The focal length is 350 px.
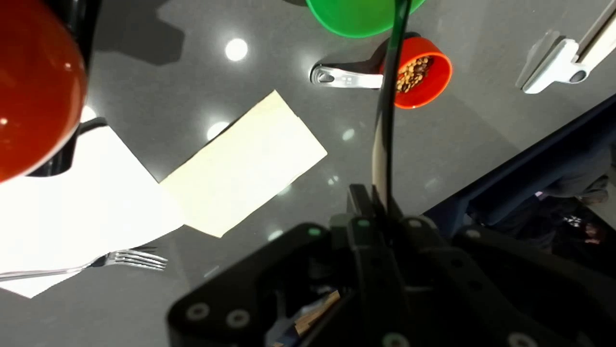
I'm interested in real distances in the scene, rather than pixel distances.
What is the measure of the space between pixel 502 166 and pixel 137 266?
2.43 m

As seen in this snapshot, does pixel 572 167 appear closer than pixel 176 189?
No

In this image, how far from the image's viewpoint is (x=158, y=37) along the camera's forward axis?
8.80 inches

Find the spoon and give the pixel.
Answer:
(388, 99)

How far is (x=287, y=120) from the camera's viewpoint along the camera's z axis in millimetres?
336

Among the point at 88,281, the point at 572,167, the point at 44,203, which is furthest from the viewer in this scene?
the point at 572,167

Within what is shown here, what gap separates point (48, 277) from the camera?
0.33 meters

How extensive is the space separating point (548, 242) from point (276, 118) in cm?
319.1

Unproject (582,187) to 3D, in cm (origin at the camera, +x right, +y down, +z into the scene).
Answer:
(214.3, 9.9, 277.0)

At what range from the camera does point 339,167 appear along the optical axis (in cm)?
45.4

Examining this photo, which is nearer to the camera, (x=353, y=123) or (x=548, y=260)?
(x=548, y=260)

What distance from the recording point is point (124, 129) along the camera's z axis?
259 mm

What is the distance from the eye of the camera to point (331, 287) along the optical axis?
127 millimetres

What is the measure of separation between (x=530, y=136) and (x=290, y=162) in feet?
2.06

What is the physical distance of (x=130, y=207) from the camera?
0.32 m

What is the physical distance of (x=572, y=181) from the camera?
273.4 centimetres

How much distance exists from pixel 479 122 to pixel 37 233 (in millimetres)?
589

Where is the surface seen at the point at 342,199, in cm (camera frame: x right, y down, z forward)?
(5.0, 3.7, 52.7)
